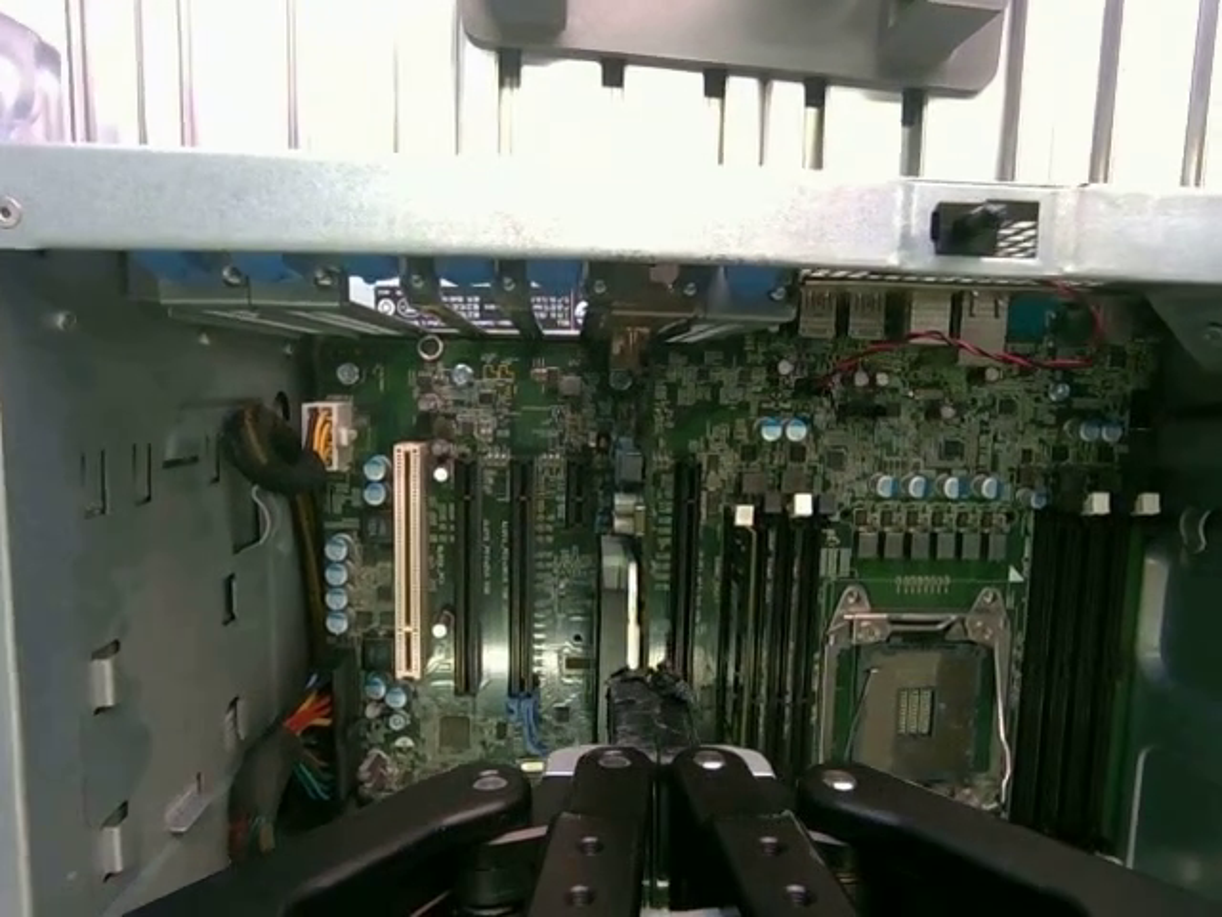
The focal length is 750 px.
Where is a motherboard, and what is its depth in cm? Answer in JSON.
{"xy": [783, 516], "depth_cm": 28.3}
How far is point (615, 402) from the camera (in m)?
0.28
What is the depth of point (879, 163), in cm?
29.7
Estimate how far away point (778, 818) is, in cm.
9.1
